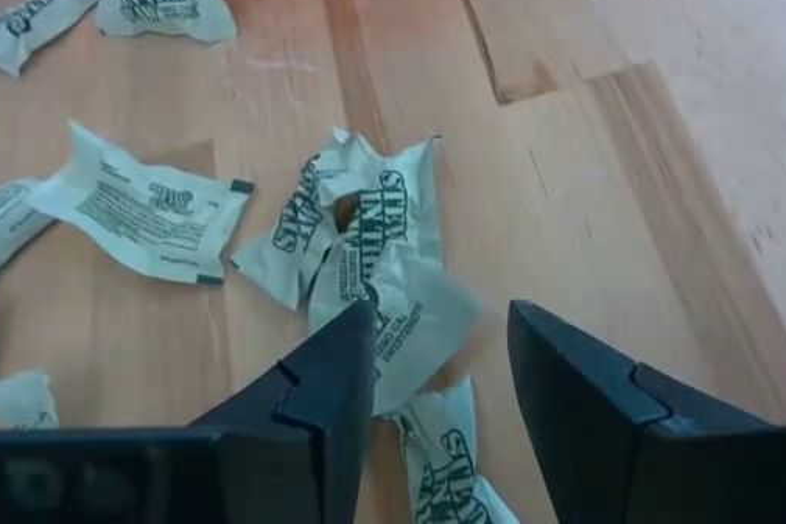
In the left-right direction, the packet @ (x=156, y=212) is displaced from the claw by 8 centimeters to the left.
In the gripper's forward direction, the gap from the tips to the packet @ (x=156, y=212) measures 5 centimeters.
